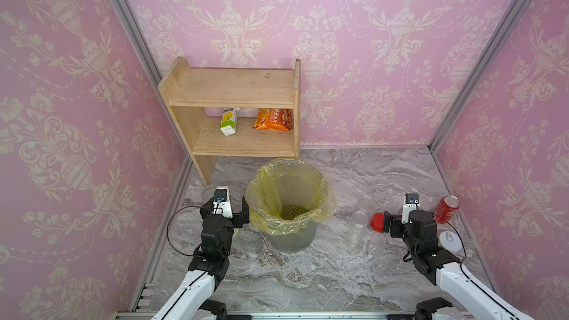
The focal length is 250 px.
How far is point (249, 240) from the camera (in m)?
0.935
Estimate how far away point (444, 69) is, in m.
0.953
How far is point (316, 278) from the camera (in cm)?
84.6
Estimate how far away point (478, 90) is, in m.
0.967
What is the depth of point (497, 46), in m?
0.853
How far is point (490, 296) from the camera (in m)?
0.494
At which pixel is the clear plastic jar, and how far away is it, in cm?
(377, 242), 92.1 cm
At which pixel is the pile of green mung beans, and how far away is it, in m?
(290, 211), 0.981 m
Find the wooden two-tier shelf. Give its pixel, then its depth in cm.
(220, 112), 99.2 cm
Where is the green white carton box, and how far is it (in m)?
(228, 126), 0.941 m
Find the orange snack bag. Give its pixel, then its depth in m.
(267, 119), 0.968 m
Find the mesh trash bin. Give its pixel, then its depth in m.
(303, 241), 0.924 m
